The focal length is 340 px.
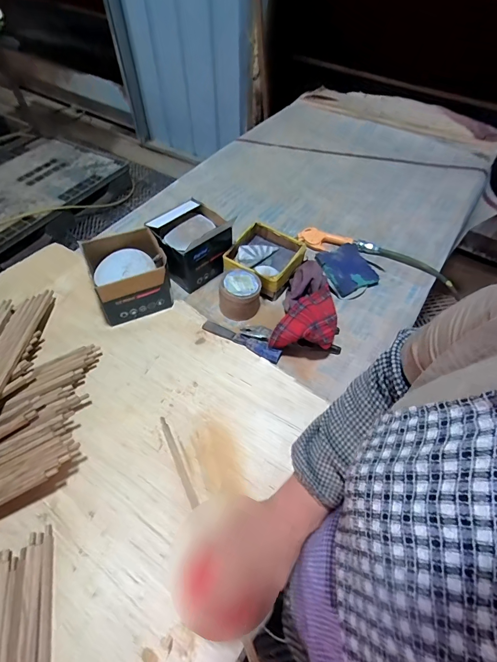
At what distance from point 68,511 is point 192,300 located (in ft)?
1.379

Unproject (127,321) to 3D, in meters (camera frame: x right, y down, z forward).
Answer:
(-0.240, -0.019, 0.666)

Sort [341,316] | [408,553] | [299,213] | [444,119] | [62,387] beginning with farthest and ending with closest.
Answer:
[444,119] > [299,213] > [341,316] > [62,387] > [408,553]

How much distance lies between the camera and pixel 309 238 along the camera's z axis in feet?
2.590

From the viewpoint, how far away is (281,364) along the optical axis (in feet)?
2.054

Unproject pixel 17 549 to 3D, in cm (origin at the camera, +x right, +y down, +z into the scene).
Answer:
(-31.2, 29.5, 45.4)

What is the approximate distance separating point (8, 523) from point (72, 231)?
1697 millimetres

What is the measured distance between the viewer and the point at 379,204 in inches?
35.05

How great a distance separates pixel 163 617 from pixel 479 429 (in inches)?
17.68

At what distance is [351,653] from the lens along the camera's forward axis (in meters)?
0.217

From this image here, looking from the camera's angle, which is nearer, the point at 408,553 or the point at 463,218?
the point at 408,553

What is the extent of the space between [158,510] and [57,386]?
0.874ft

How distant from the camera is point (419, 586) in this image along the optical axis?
18.0cm

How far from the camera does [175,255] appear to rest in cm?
65.8

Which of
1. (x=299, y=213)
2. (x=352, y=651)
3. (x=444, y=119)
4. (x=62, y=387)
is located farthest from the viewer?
(x=444, y=119)

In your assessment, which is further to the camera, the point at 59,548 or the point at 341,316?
the point at 341,316

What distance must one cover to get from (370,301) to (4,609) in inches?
29.75

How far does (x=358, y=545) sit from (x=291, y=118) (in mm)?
1254

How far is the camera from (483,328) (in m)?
0.215

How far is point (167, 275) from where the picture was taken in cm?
65.0

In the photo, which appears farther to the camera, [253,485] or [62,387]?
[62,387]

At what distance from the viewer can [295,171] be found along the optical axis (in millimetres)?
960

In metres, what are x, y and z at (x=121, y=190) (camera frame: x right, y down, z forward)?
(-0.744, -0.828, 1.973)
